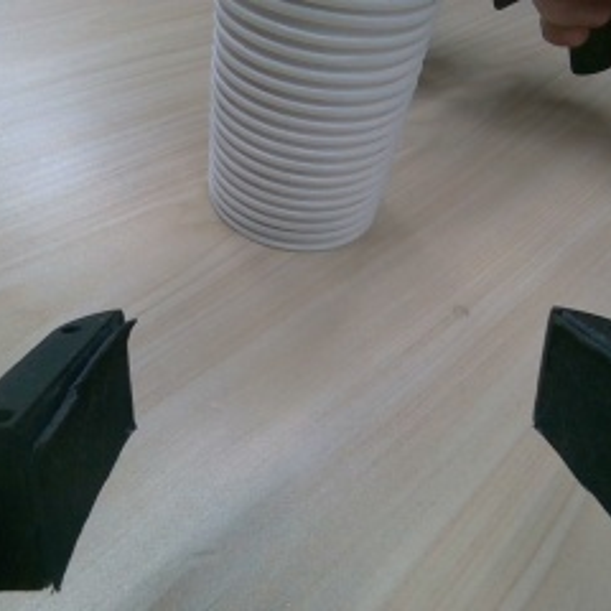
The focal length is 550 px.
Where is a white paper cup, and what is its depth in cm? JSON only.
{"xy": [314, 57], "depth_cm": 16.1}
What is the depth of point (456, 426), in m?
0.175
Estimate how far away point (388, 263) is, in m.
0.220
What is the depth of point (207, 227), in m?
0.221
